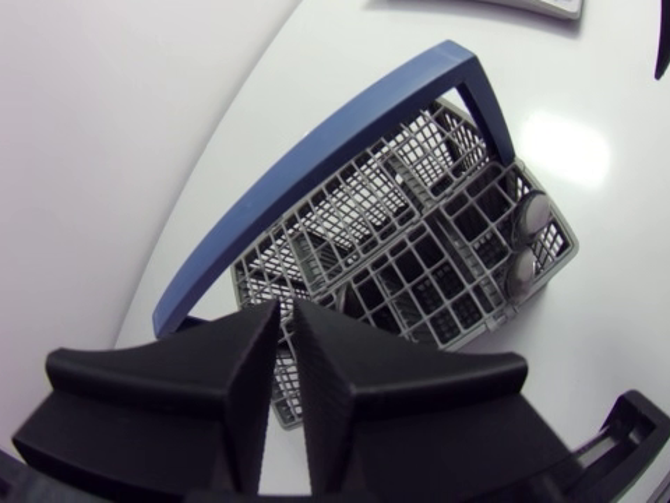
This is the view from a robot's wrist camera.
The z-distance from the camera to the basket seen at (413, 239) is 18.4 centimeters.
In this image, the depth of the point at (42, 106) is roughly 31.7 centimeters.
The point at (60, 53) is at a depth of 29.6 centimeters.
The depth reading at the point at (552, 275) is 13.8 centimeters.
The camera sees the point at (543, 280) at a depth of 13.9 centimeters.
